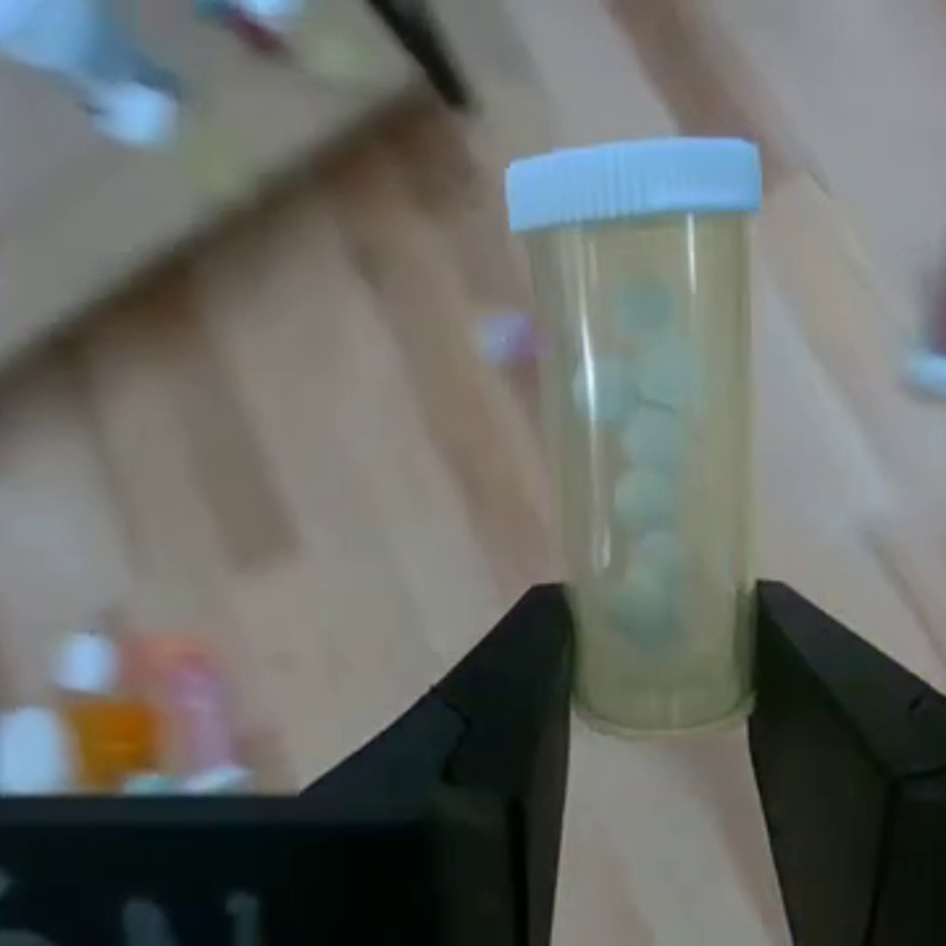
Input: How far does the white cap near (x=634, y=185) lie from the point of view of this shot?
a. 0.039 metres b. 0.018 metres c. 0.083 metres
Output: c.
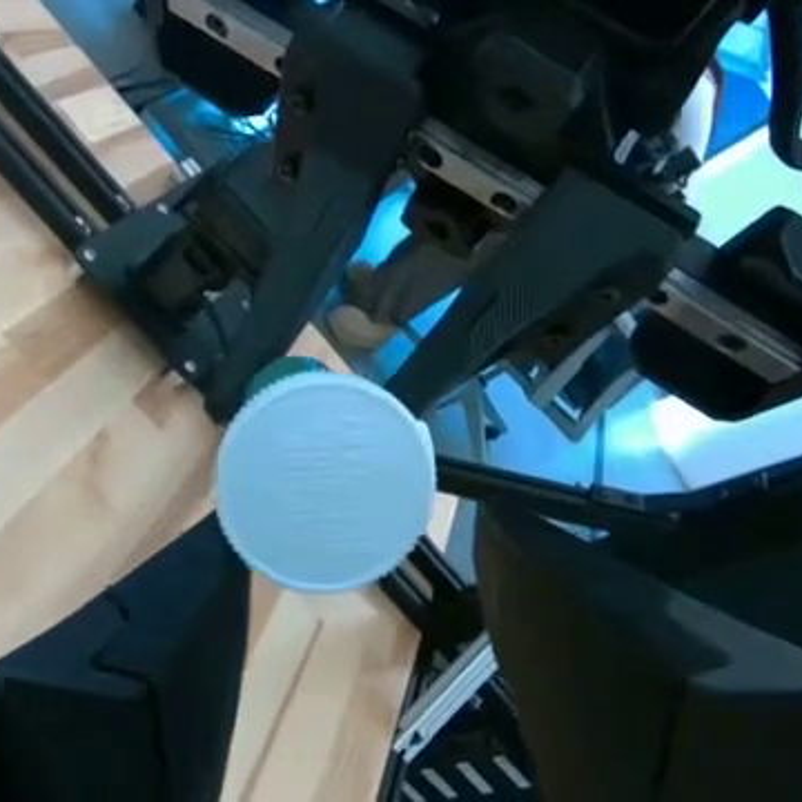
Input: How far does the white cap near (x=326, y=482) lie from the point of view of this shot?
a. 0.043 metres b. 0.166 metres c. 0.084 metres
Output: c.
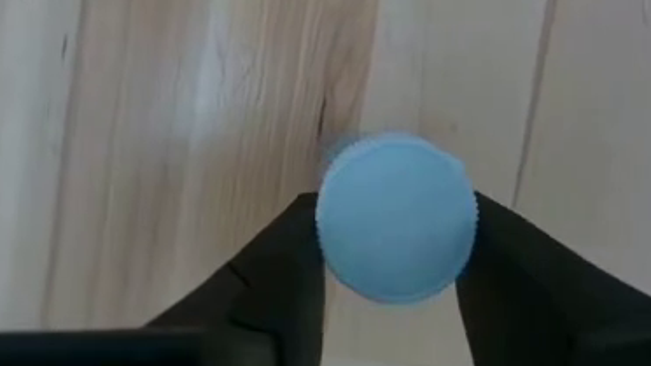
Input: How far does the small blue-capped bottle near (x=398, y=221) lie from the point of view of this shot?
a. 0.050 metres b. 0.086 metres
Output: b.
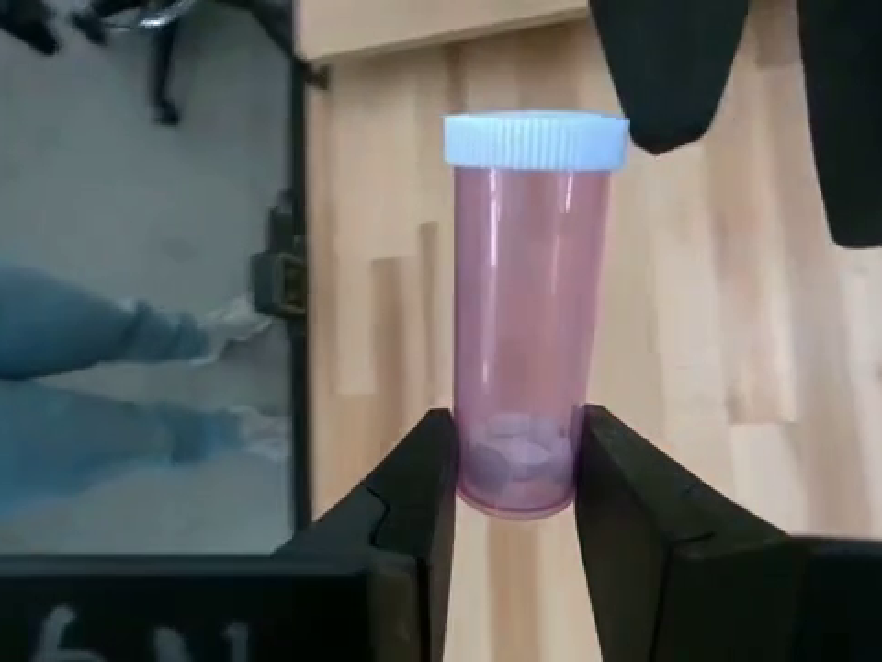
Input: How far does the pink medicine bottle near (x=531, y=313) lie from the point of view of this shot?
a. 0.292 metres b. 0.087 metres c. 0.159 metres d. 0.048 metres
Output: b.
